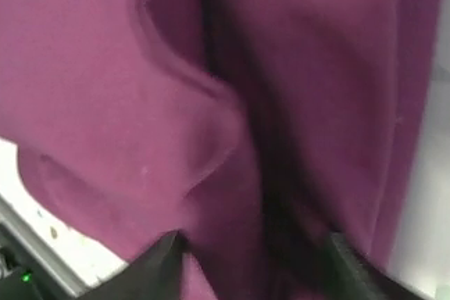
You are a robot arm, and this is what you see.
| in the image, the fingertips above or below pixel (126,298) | above |
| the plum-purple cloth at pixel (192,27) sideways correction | 17 mm to the left |
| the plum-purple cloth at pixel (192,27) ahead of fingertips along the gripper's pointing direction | 50 mm |
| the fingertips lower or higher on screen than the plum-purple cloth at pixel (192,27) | lower |
